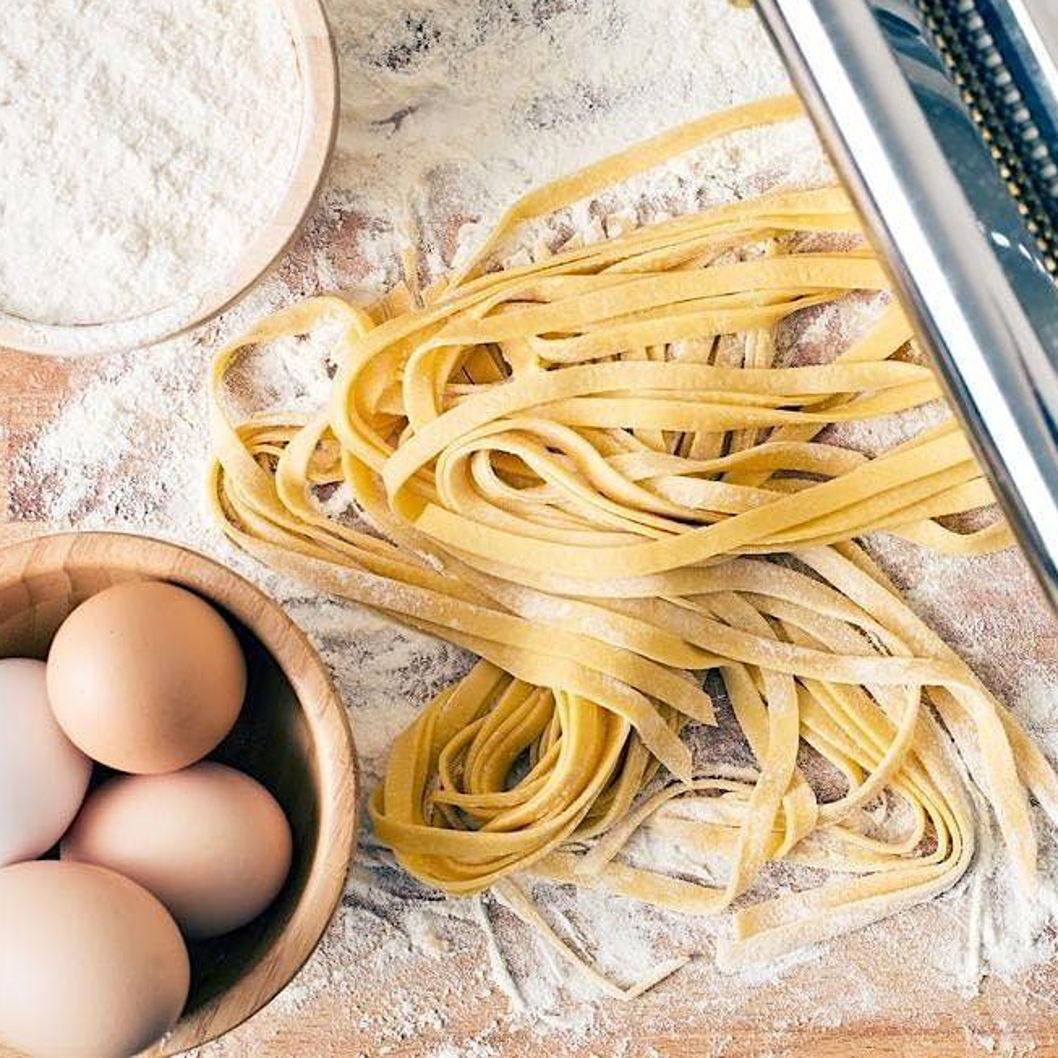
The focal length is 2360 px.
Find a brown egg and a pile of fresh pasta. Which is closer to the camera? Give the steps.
Brown egg: at (190, 841), depth ≈ 56.6 cm
Pile of fresh pasta: at (645, 564), depth ≈ 63.5 cm
Comparison: 56.6 < 63.5
Answer: brown egg
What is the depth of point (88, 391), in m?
0.647
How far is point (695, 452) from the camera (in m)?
0.654
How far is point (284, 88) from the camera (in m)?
0.614
